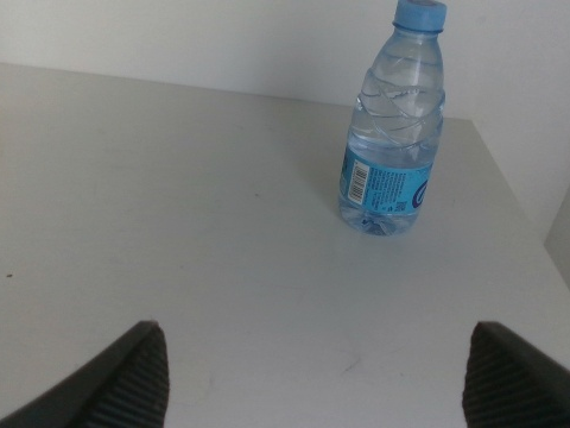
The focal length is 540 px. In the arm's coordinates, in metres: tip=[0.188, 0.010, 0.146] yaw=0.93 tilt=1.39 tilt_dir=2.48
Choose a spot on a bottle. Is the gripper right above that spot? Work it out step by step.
Bottle: pixel (396, 123)
Going straight down, the gripper lands: below the image
Error right in the image ≈ 0.068 m
Error up in the image ≈ 0.260 m
Image right, in the arm's axes = (cos(yaw), sin(yaw)) = (cos(0.93), sin(0.93)) = (0.598, 0.802)
Image up, in the arm's axes = (-sin(yaw), cos(yaw)) = (-0.802, 0.598)
Move = error right × image right + error up × image up = 0.068 × (0.598, 0.802) + 0.260 × (-0.802, 0.598) = (-0.168, 0.210) m
Goal = tip + move = (0.188, 0.010) + (-0.168, 0.210) = (0.020, 0.220) m
Length of the move = √((-0.168)² + 0.210²) = 0.269 m
Lined up (within 0.02 m)? 0.269 ≥ 0.02, so no
